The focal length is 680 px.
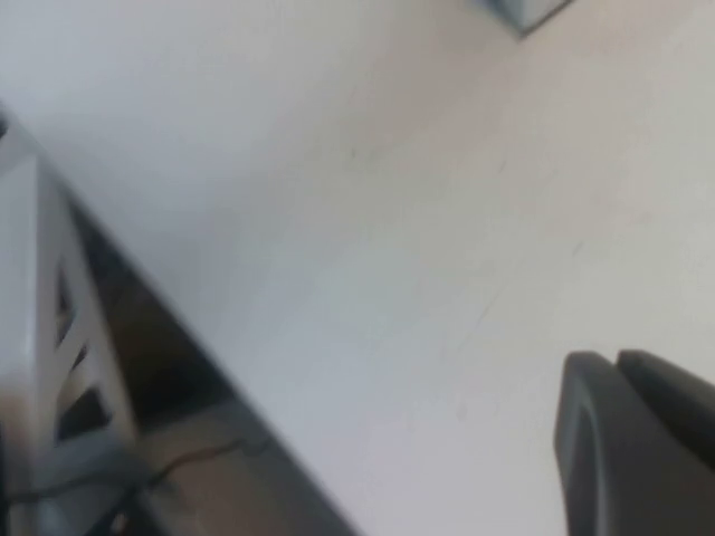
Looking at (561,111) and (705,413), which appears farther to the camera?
(561,111)

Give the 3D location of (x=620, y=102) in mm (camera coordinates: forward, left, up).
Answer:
(339, -131, 89)

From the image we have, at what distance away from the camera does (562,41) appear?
353 mm

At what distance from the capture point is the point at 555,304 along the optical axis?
0.328 m

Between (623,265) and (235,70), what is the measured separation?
0.807ft

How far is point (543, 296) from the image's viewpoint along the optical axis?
1.083 ft

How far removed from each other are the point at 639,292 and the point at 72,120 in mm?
350

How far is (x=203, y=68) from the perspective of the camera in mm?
413

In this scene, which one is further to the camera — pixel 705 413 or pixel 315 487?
pixel 315 487

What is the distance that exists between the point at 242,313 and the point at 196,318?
0.093 feet

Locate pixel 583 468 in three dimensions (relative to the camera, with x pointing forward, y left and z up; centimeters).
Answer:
(10.4, -3.5, -2.8)

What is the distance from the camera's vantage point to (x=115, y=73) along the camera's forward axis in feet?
1.417

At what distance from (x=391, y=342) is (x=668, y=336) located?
0.423 feet

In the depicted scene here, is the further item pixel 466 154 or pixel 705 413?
pixel 466 154

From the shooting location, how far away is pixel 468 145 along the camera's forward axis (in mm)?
356

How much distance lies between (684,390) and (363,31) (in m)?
0.331

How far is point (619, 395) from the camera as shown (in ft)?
0.321

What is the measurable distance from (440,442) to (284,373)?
0.292 feet

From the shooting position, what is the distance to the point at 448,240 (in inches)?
13.75

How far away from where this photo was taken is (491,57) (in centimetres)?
36.2

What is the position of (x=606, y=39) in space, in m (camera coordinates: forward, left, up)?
(0.347, -0.127, 0.123)
